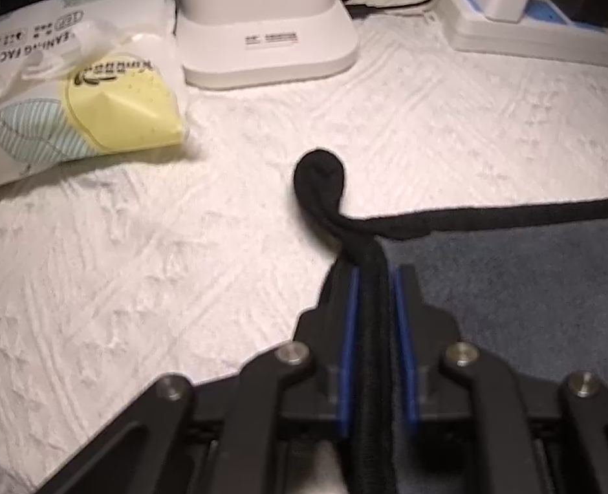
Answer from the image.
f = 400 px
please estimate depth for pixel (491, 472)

4.7 cm

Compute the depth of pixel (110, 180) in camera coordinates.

15.3 cm

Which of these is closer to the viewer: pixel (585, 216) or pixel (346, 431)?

pixel (346, 431)

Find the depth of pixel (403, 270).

11.4 cm

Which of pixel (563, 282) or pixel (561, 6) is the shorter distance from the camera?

pixel (563, 282)

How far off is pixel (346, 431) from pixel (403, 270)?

5.7 cm

